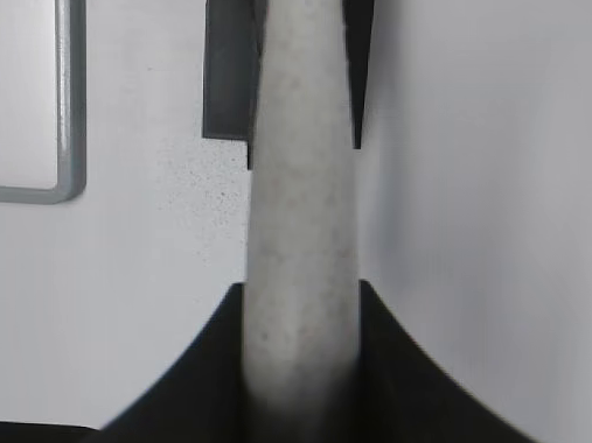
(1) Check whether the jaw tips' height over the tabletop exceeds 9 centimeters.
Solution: Yes.
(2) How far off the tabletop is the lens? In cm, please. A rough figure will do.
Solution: 28 centimeters.
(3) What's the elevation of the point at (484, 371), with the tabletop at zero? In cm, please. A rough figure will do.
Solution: 0 centimeters.
